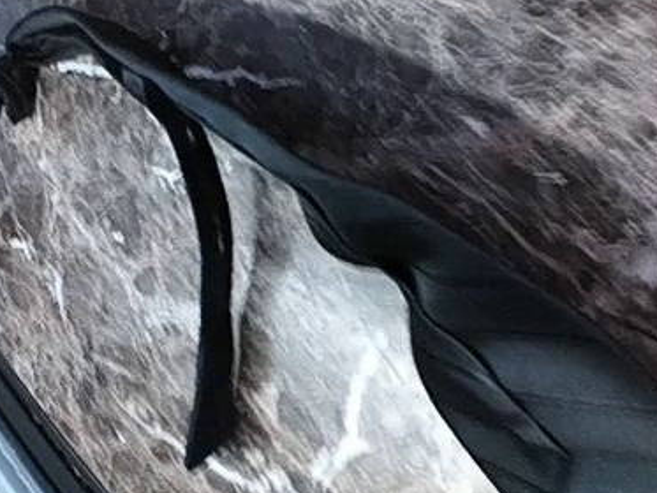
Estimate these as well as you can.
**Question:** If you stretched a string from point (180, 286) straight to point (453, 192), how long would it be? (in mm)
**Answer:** 131 millimetres.

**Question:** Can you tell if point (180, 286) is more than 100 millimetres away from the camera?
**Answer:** Yes.

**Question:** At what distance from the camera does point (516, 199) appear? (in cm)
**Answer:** 18.2 centimetres.

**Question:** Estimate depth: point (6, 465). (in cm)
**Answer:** 36.5 centimetres.

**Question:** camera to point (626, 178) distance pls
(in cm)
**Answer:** 16.3 centimetres.

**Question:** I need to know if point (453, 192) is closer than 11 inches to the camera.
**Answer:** Yes.

